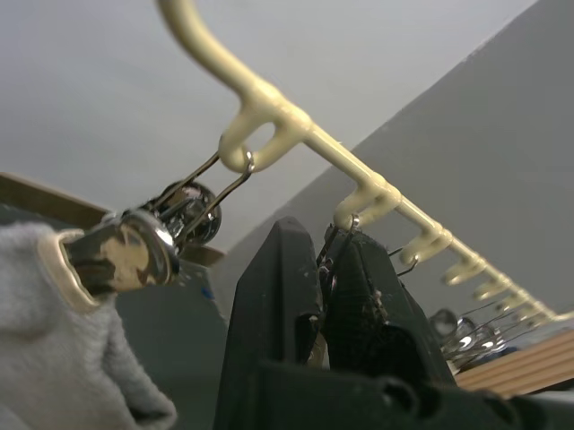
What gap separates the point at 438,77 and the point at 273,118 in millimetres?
927

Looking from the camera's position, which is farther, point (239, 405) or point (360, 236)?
point (360, 236)

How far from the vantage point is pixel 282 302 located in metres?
0.07

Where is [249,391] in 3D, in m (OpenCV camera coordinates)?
(-0.005, 0.024, 0.048)

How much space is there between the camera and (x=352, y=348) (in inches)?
2.71

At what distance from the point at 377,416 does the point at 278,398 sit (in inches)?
0.53

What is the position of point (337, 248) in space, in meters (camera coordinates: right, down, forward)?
(0.013, 0.009, 0.088)

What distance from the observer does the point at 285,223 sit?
0.292ft

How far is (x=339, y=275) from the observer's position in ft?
0.27

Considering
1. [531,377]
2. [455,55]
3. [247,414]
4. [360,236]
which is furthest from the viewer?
[455,55]

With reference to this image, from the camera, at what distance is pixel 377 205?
0.11m

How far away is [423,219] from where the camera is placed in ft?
0.42

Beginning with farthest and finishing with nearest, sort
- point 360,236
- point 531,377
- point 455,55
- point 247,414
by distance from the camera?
1. point 455,55
2. point 531,377
3. point 360,236
4. point 247,414

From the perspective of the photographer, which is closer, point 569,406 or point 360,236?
point 569,406

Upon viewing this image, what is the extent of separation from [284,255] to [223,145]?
0.04 m

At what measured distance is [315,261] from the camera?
0.08m

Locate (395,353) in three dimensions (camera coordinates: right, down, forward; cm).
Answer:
(2.0, 2.5, 6.4)

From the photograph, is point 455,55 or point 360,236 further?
point 455,55

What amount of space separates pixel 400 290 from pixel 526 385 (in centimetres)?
49.7

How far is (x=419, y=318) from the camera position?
66mm

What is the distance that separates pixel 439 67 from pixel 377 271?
0.93m

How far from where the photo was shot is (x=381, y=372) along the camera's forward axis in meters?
0.07

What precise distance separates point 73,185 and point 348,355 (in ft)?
2.78
